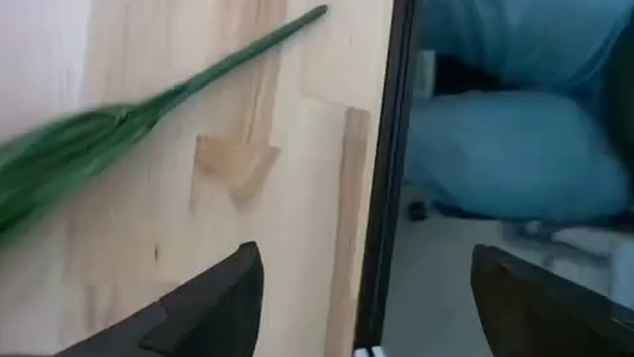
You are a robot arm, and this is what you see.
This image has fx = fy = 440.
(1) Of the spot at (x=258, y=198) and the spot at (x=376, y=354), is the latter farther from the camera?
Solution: Yes
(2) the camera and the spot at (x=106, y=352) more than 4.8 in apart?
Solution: No
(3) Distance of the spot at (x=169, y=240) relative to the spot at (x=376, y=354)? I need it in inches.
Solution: Going straight from the spot at (x=376, y=354) to the spot at (x=169, y=240) covers 5.3 in.
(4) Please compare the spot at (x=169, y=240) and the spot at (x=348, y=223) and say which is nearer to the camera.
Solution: Of the spot at (x=348, y=223) and the spot at (x=169, y=240), the one nearer the lens is the spot at (x=169, y=240).
